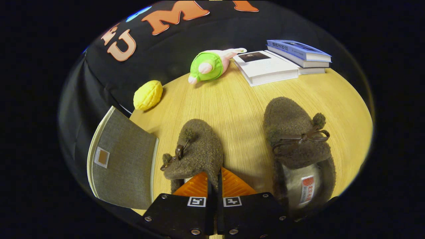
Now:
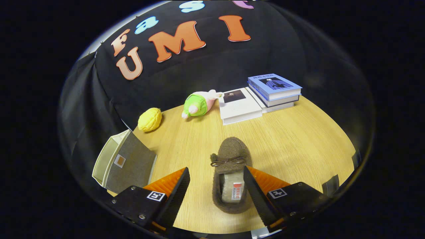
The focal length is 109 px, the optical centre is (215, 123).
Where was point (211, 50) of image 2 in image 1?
[216, 18]
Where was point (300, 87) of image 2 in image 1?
[329, 55]
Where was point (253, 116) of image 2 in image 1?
[289, 76]
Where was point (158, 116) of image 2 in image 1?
[158, 88]
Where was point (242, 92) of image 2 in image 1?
[263, 54]
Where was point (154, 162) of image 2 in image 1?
[155, 150]
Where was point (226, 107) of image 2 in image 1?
[250, 65]
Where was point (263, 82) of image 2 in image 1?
[289, 44]
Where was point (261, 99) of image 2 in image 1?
[291, 60]
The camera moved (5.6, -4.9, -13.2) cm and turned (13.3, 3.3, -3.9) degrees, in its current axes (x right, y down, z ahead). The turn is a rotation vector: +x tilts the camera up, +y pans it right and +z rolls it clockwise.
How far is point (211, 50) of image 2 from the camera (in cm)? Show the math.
Same point in image 1: (216, 18)
Lens distortion: too large to triangulate
Depth ≈ 55.3 cm
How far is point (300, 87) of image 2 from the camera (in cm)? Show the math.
Same point in image 1: (329, 55)
Lens distortion: too large to triangulate
Depth ≈ 31.3 cm
